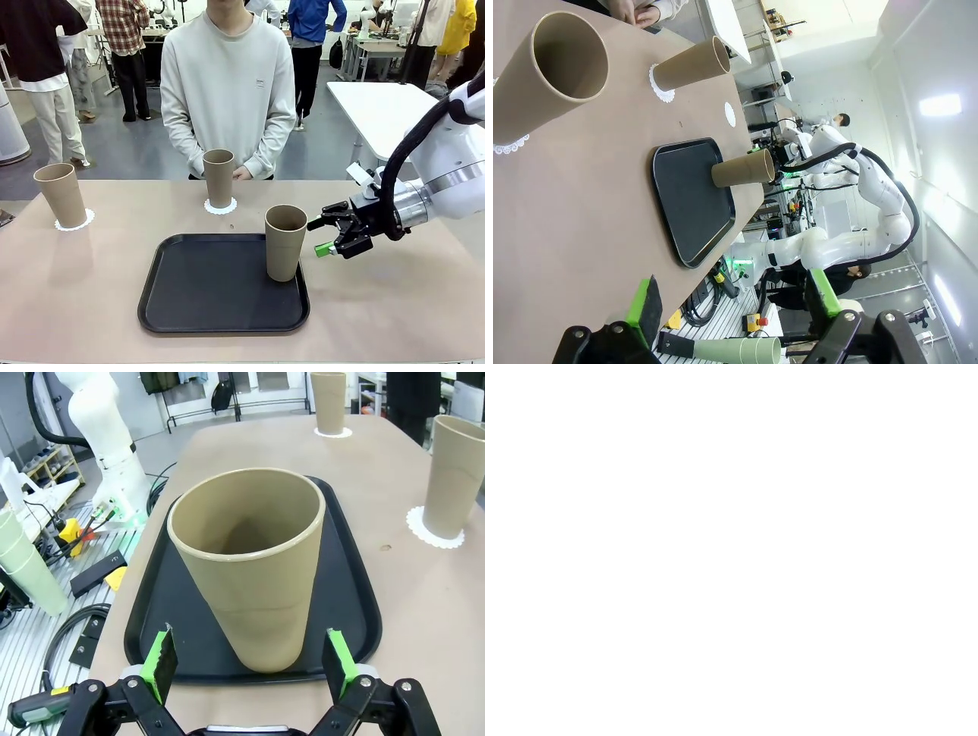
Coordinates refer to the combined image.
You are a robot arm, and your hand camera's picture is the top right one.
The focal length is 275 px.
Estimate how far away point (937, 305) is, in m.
3.038
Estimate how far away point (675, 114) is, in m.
0.626
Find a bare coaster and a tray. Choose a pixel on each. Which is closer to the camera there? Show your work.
Bare coaster: at (730, 114), depth ≈ 100.0 cm
Tray: at (691, 201), depth ≈ 62.1 cm
Comparison: 62.1 < 100.0
Closer to the camera: tray
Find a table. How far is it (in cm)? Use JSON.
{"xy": [584, 220], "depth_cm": 33.9}
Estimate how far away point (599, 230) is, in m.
0.362
